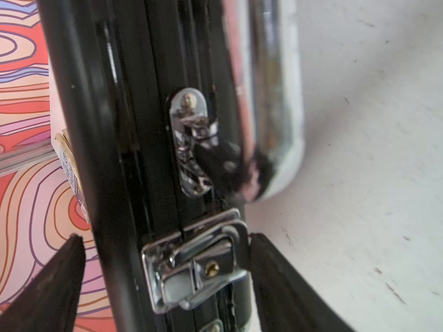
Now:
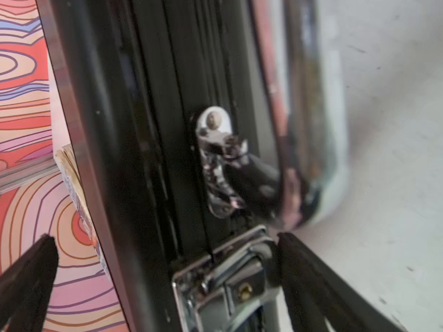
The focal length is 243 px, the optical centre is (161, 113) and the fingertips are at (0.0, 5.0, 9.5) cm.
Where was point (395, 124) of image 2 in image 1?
[400, 98]
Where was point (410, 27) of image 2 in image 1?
[420, 1]
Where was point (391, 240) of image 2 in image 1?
[389, 211]
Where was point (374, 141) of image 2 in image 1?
[379, 114]
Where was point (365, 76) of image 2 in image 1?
[373, 50]
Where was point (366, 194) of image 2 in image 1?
[367, 167]
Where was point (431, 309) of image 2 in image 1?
[425, 276]
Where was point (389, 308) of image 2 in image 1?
[383, 278]
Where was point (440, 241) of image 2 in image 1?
[438, 210]
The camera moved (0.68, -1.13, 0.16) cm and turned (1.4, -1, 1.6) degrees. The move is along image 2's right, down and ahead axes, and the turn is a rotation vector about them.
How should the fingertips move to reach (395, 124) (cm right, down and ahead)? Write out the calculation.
Same point in image 1: (400, 98)
Lens distortion: small
Corrected for the turn = (400, 98) rotated by (-1.4, 1, -1.6) degrees = (408, 97)
Shift in y = 97 − 124 = -27 px
Pixels from centre = 97 − 113 = -16 px
Depth = (focal length × move down − pixels from centre × move ahead) / shift = (243 × (-1.13) − (-16) × 0.16) / (-27) = (-274.59 − (-2.56)) / (-27) = -272.03 / (-27) = 10.1 cm
Right of the camera = (x − centre x) × depth / focal length = (395 − 161) × 10.1 / 243 = 9.7 cm
Down from the camera = (y − centre y) × depth / focal length = (124 − 113) × 10.1 / 243 = 0.5 cm
From the fingertips = (right, down, depth) − fingertips = (9.7, 0.5, 10.1) − (0.0, 5.0, 9.5) = (9.7, -4.5, 0.6) cm
Between the fingers? no
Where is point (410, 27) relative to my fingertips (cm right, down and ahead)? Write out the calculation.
Same point in image 1: (420, 1)
Lens distortion: small
Corrected for the turn = (420, 1) rotated by (-1.4, 1, -1.6) degrees = (423, -1)
Shift in y = -1 − 27 = -28 px
Pixels from centre = -1 − 113 = -114 px
Depth = (focal length × move down − pixels from centre × move ahead) / shift = (243 × (-1.13) − (-114) × 0.16) / (-28) = (-274.59 − (-18.24)) / (-28) = -256.35 / (-28) = 9.2 cm
Right of the camera = (x − centre x) × depth / focal length = (410 − 161) × 9.2 / 243 = 9.4 cm
Down from the camera = (y − centre y) × depth / focal length = (27 − 113) × 9.2 / 243 = -3.3 cm
From the fingertips = (right, down, depth) − fingertips = (9.4, -3.3, 9.2) − (0.0, 5.0, 9.5) = (9.4, -8.3, -0.3) cm
Between the fingers? no
